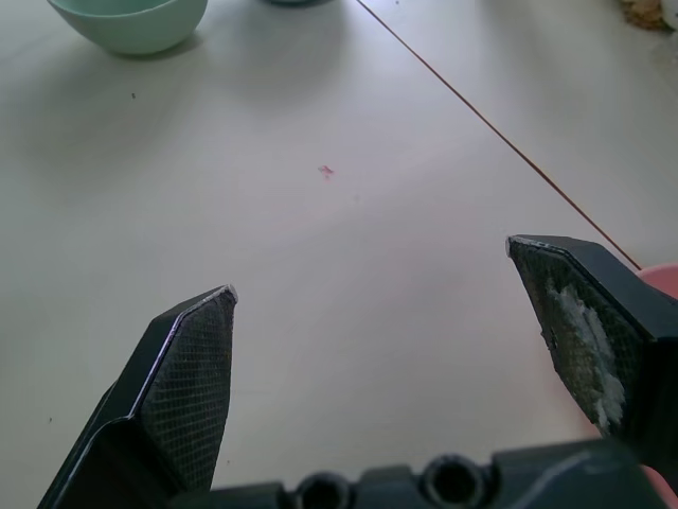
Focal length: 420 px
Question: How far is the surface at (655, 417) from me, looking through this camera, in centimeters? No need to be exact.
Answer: approximately 6 centimeters

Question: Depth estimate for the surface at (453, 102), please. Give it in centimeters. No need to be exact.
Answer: approximately 33 centimeters

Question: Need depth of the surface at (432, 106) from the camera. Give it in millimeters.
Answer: approximately 322 millimeters

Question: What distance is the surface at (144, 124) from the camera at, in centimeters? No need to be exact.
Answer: approximately 30 centimeters

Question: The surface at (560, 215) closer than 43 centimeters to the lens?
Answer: yes

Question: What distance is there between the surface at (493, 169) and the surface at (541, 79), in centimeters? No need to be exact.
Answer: approximately 12 centimeters

